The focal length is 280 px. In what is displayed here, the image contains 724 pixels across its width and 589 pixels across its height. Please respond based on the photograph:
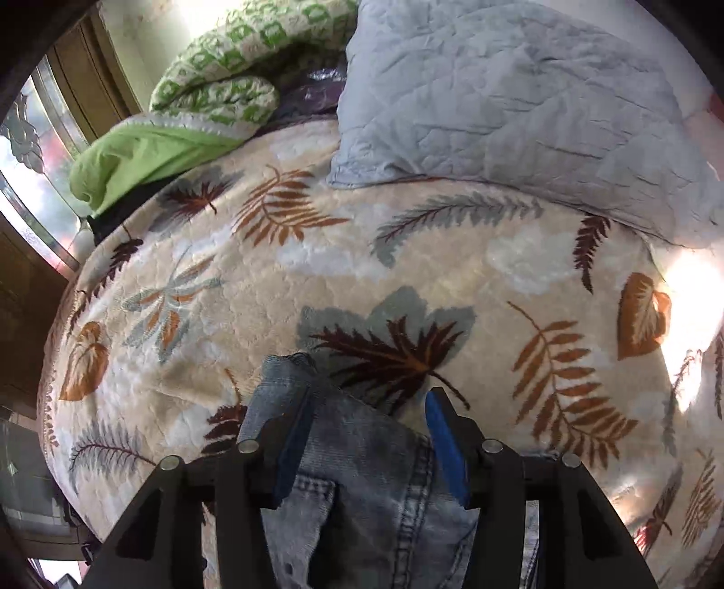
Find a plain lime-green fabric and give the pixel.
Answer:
(135, 153)

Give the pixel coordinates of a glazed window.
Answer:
(41, 172)

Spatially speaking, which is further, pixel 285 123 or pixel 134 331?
pixel 285 123

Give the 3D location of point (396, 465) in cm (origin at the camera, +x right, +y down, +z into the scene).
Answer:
(1.6, 7.8, 13.4)

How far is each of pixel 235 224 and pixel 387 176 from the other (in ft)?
0.636

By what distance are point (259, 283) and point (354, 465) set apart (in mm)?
199

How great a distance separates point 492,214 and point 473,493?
298 millimetres

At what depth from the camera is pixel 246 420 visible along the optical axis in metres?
0.162

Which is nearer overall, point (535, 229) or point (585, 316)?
point (585, 316)

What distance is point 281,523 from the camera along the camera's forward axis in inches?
4.58

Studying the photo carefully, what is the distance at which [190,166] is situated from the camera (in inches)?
13.02

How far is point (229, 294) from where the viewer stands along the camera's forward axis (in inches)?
10.21

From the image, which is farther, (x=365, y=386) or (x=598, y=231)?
(x=598, y=231)

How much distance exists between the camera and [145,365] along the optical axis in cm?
22.3

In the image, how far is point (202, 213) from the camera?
1.089ft

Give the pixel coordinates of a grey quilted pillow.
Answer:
[520,99]

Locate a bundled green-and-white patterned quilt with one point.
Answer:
(226, 67)

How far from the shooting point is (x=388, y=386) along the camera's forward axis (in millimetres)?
211

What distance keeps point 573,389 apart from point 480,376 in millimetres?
97

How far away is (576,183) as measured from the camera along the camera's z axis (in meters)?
0.231

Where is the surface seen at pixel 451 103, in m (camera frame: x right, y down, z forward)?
(0.091, -0.231, 0.222)
